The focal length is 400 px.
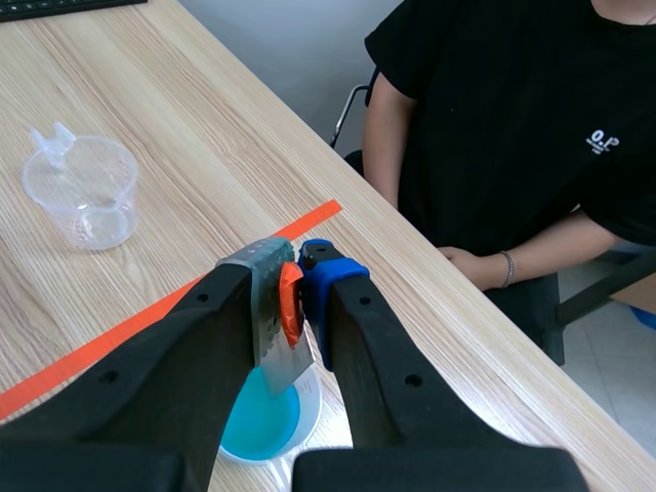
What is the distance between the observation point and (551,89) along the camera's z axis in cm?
54.1

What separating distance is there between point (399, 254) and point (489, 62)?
311 mm

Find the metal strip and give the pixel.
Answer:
(279, 343)

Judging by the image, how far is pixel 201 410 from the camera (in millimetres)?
83

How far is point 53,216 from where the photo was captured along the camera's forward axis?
1.214 feet

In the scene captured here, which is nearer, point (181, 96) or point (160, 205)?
point (160, 205)

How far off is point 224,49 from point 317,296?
2.181 feet

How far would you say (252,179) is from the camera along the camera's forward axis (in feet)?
1.716

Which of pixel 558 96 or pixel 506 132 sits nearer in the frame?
pixel 558 96

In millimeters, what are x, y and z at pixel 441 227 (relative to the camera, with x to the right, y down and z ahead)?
(186, -30, 696)

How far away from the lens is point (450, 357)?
457mm

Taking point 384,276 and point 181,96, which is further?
point 181,96

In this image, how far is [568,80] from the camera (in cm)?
52.8

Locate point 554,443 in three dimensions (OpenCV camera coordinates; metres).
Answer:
(0.239, 0.217, 0.431)

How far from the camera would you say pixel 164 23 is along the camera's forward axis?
65.0 centimetres

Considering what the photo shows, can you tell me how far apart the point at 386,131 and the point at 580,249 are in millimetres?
389

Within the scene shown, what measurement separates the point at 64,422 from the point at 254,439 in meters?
0.330

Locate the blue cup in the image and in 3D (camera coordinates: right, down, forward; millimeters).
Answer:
(264, 420), at (-62, 160, 361)

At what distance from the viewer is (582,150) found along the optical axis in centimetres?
56.2
